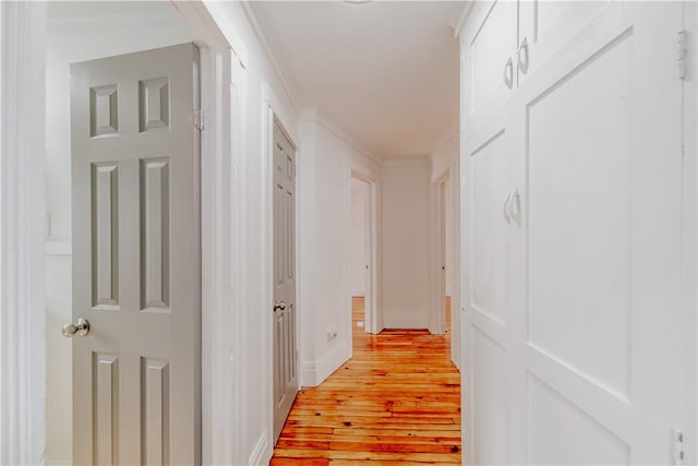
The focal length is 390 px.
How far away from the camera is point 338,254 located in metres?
3.95

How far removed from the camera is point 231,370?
1598mm

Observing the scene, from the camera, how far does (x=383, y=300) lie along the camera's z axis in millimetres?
5355

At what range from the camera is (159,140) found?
1506 millimetres

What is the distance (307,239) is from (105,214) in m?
1.90

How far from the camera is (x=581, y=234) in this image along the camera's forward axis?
0.91 meters

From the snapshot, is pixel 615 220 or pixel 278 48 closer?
pixel 615 220

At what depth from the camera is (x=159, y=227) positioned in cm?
150

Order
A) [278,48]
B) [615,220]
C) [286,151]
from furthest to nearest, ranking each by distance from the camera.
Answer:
[286,151] → [278,48] → [615,220]

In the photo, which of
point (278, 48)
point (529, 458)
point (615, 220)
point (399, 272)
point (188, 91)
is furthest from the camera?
point (399, 272)

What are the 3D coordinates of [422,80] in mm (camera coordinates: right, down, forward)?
(521, -1081, 2744)

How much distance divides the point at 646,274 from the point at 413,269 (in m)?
4.67

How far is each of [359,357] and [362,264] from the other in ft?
14.5

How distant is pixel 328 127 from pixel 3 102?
3.17 metres

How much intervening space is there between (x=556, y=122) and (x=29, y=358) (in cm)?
123

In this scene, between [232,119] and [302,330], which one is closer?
[232,119]

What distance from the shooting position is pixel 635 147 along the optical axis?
71cm

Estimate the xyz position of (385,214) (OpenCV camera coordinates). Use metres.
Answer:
(0.51, -0.26, 5.39)

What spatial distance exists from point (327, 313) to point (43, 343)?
3.08 meters

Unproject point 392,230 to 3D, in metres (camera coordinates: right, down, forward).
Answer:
(0.60, -0.03, 5.38)

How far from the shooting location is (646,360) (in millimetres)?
683

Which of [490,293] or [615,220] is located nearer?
[615,220]

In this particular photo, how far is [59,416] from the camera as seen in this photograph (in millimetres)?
1937
